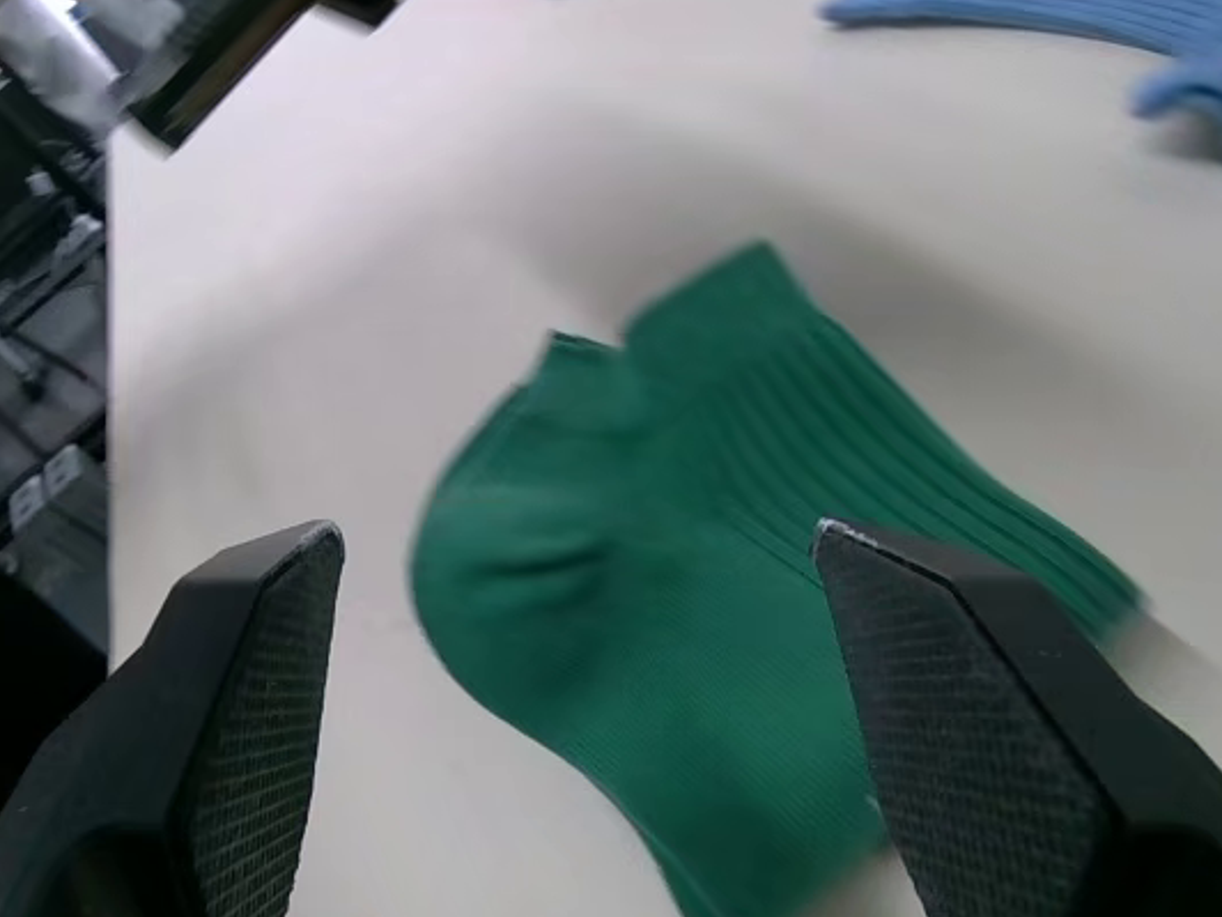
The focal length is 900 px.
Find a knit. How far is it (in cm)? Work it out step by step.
Pixel: (619, 589)
Opposite edges: (552, 748), (915, 405)
Apparent size = √((915 − 552)² + (748 − 405)²) = 499 px
Actual size ≈ 9.6 cm
Distance = focal length × actual size / apparent size = 900 × 9.6 / 499 = 17.3 cm
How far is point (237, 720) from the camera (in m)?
0.07
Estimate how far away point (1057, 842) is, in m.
0.06
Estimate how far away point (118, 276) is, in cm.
42.9
